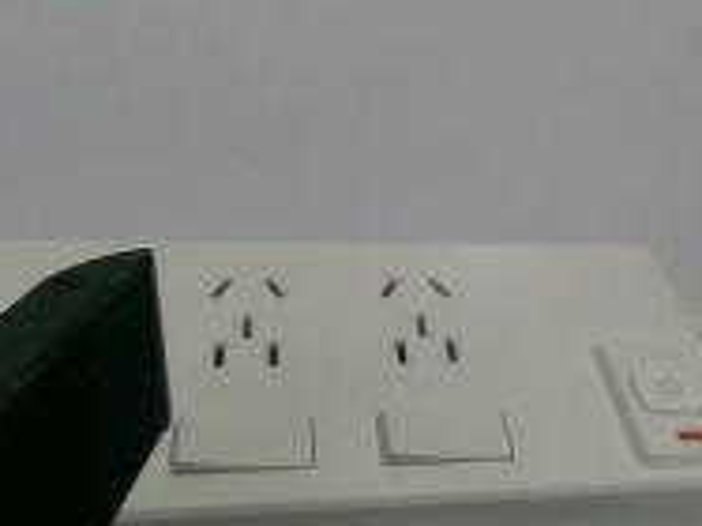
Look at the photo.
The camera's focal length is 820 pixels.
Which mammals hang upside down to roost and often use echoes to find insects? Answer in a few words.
Bats
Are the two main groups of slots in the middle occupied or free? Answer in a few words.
Free, nothing plugged in
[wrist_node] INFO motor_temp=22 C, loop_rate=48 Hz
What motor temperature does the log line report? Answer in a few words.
22 C
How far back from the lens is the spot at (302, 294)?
That's 21.7 cm.
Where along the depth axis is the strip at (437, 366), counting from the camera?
That's 20.1 cm.
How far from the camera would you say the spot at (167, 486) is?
About 17.2 cm.
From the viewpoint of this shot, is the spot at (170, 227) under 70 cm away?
yep
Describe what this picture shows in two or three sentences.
A white power strip or socket panel is seen in front of a plain pale grey wall. It has two five-slot outlets with a wide rocker switch below each, and a separate button with a power symbol and a red mark at the right. A dark gripper finger juts in from the lower left.
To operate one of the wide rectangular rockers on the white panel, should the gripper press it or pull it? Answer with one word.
Press
